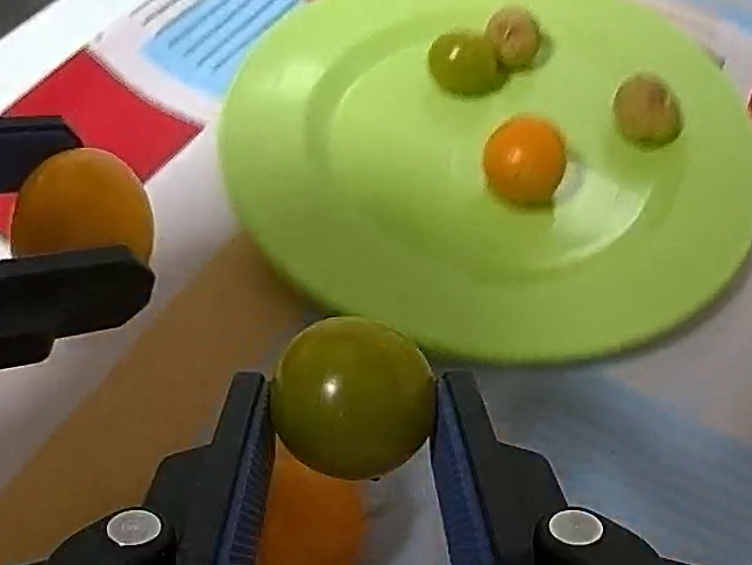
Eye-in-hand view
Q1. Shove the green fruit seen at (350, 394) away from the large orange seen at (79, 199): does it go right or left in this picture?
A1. right

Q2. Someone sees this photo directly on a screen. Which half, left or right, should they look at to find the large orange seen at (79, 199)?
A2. left

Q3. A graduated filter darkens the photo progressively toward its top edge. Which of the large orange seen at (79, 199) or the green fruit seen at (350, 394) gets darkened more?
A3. the large orange

